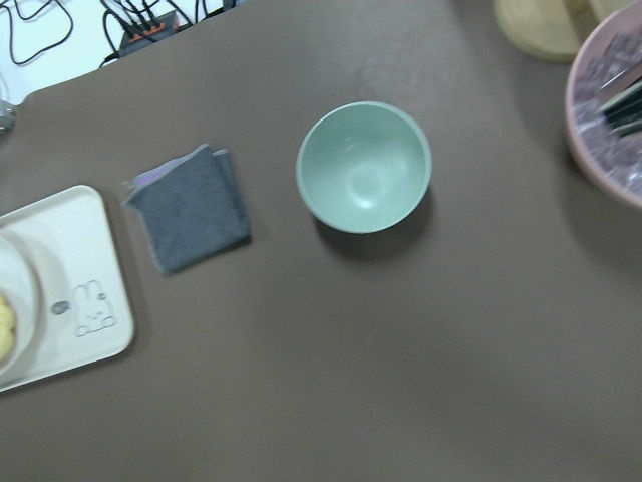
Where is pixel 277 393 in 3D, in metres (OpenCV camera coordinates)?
(-0.050, 0.172, 0.519)

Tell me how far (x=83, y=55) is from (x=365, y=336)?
63.2cm

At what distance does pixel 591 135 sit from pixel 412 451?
0.350 m

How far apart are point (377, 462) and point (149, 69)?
541 millimetres

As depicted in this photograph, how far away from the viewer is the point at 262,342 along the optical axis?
52.8 centimetres

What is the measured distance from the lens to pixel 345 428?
49.8 centimetres

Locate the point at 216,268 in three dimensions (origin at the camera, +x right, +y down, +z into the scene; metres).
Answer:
(-0.125, 0.034, 0.549)

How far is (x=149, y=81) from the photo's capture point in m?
0.592

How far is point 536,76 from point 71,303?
60.7cm

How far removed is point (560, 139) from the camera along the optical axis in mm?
474

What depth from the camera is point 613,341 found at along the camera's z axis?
1.467 ft

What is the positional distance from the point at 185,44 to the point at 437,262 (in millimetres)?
411

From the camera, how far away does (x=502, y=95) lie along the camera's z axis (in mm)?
491

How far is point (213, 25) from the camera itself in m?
0.579

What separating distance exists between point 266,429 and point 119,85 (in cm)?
46.5

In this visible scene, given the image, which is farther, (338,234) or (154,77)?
(154,77)

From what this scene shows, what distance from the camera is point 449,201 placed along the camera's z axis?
49.4cm

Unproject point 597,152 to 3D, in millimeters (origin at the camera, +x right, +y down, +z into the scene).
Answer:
(242, -77, 407)

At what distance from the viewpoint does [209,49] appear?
0.577m

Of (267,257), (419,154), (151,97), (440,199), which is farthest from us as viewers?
(151,97)

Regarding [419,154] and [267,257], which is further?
[267,257]

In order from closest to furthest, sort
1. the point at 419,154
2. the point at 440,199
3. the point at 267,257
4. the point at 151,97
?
the point at 419,154, the point at 440,199, the point at 267,257, the point at 151,97

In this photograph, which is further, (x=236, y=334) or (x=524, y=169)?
(x=236, y=334)
